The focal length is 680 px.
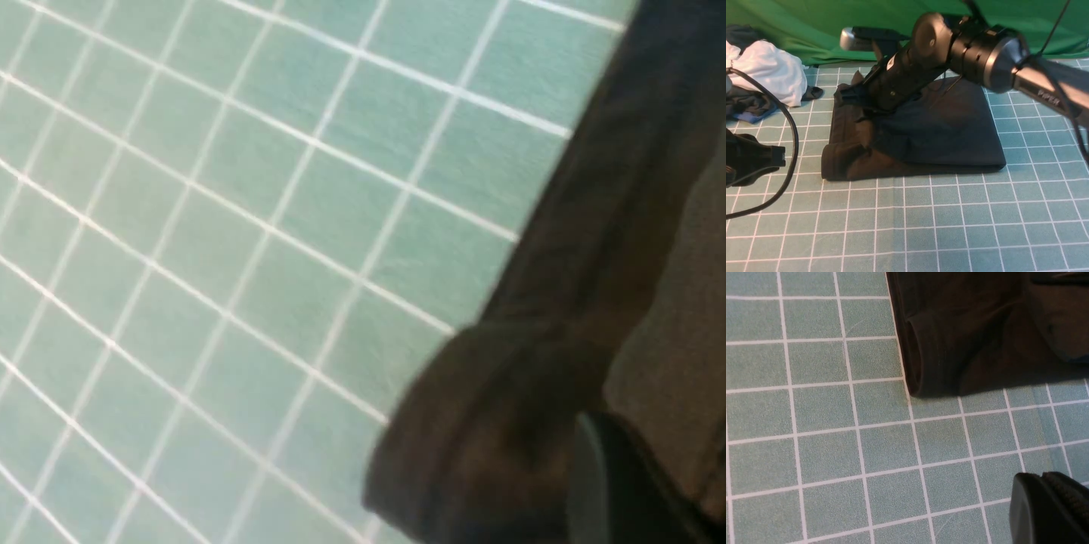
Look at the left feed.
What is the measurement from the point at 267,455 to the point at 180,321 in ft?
0.238

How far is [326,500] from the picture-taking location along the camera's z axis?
0.248 meters

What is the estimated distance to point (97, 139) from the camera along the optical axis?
34.3cm

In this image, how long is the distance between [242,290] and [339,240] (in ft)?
0.157

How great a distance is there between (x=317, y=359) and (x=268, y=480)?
4.9 cm

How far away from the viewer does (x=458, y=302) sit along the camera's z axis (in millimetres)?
241

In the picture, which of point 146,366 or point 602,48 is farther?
point 146,366

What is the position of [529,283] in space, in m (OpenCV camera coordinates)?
(0.056, 0.004, 0.228)

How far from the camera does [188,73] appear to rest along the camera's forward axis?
324 mm

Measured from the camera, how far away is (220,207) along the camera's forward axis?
0.300 m

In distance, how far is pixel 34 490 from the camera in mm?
317

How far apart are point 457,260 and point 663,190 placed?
0.235 ft

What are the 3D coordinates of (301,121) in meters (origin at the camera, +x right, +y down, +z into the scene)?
(-0.026, -0.063, 0.289)

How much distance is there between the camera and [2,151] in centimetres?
37.4

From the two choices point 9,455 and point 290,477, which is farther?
point 9,455

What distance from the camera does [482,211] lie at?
24.4 cm

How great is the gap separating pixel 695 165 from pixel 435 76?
0.333ft

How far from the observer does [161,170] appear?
1.049 ft

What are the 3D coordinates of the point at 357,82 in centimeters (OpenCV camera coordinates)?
(-0.2, -7.7, 28.0)

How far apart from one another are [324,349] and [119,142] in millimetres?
155

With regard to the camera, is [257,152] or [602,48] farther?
[257,152]
